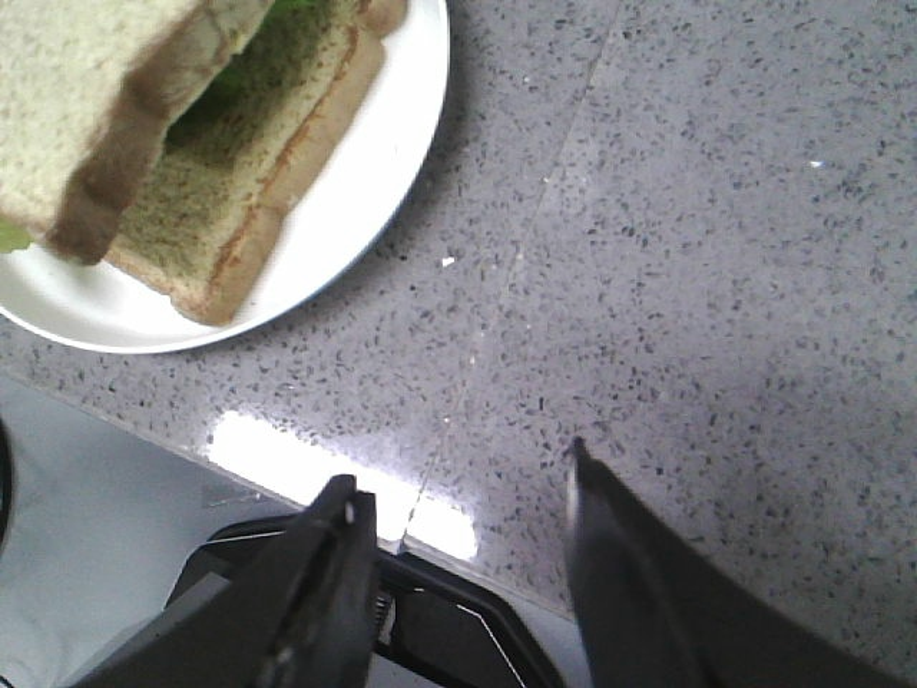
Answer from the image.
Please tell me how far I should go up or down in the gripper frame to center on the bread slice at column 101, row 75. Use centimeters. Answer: The gripper should go 6.7 cm up.
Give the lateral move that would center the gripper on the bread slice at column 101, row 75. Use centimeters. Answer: It's 9.0 cm left.
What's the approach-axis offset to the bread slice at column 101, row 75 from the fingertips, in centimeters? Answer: Close to 8.5 cm.
